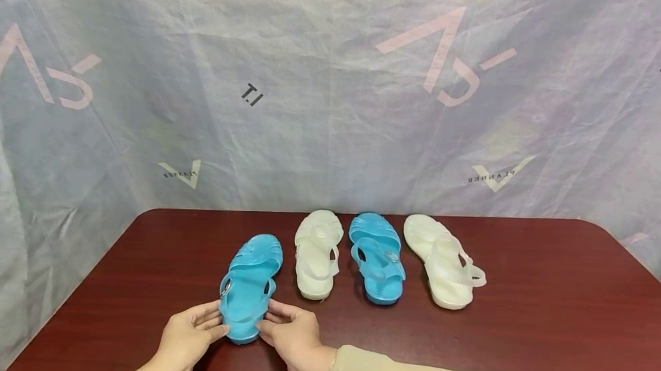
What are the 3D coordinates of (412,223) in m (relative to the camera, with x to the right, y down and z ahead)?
(0.163, 0.087, 0.647)

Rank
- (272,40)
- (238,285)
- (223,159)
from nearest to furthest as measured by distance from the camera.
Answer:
1. (272,40)
2. (238,285)
3. (223,159)

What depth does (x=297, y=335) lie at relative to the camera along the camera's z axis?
378 mm

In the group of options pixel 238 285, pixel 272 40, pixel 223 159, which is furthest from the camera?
pixel 223 159

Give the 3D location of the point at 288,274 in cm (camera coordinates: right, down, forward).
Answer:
(-7.7, 18.1, 56.1)

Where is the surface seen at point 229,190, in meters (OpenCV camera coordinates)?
(-0.221, 0.012, 0.674)

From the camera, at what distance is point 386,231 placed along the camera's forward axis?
0.619 m

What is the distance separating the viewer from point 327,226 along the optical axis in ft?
2.014

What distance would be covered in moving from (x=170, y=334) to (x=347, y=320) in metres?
0.253

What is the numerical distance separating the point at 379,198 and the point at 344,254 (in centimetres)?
16.4

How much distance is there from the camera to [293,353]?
36.4cm

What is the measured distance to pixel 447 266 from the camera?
526 mm

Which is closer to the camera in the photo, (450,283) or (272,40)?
(272,40)

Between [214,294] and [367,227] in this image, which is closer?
[214,294]

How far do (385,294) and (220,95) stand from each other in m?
0.439

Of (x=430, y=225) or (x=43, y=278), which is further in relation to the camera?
(x=430, y=225)

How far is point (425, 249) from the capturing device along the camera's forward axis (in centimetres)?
58.3

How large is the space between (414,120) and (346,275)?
312 mm

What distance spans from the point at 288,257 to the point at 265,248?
0.164 feet

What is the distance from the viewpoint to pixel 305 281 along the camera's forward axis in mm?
509

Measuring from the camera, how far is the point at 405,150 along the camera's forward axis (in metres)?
0.581

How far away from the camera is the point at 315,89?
19.24 inches

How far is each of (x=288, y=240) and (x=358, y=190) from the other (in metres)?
0.184
